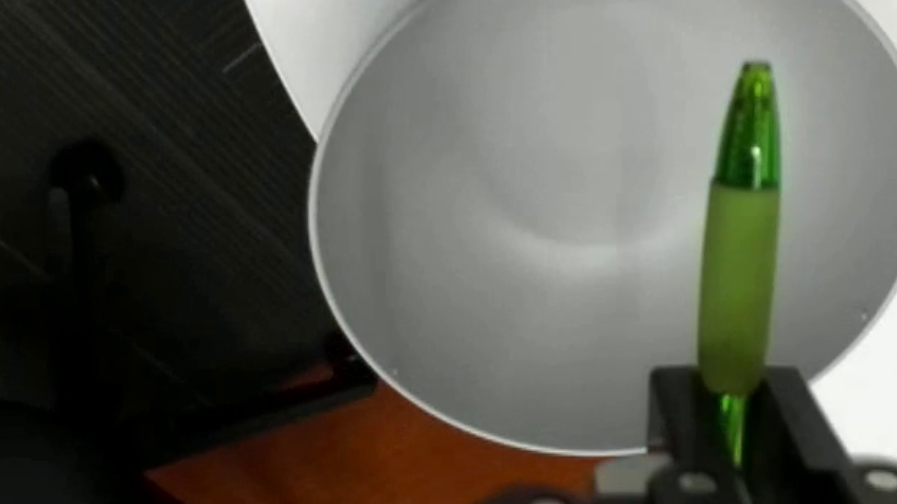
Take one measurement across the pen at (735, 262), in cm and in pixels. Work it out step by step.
Real span ~ 1.1 cm
Endpoints: (701, 260), (776, 265)
Span in the image = sqrt((776 - 701)**2 + (265 - 260)**2) = 75 px
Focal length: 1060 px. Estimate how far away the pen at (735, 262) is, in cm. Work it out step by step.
Depth = focal length * real span / span in the image = 1060 * 1.1 / 75 = 15.5 cm
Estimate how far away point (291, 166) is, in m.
1.205
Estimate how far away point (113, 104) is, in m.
1.146
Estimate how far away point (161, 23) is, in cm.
109.5
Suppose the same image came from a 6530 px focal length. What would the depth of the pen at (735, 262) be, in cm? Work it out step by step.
Depth = focal length * real span / span in the image = 6530 * 1.1 / 75 = 95.8 cm
